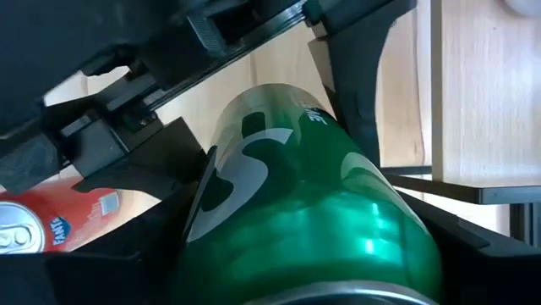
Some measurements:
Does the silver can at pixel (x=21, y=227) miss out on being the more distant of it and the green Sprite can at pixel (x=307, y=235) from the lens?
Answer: No.
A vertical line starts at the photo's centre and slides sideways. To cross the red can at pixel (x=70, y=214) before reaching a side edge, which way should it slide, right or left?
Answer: Left.
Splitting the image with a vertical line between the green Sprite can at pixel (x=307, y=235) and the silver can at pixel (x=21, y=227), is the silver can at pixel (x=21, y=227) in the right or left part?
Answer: Left.
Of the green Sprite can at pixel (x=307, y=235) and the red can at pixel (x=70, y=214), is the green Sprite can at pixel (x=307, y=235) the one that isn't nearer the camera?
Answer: No.
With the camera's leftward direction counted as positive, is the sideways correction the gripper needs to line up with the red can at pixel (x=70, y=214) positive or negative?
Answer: Positive.
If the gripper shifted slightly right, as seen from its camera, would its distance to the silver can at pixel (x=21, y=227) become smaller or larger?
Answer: Larger.
